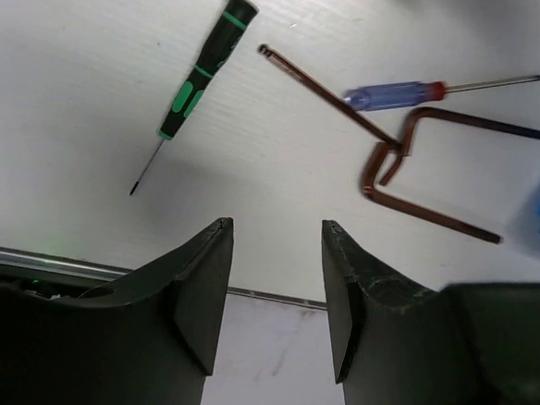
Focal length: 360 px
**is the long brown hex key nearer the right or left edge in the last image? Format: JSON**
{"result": "right"}

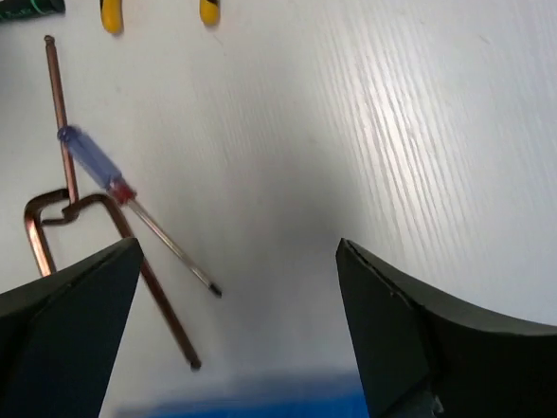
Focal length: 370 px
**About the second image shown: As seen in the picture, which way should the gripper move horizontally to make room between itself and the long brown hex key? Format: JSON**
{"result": "right"}

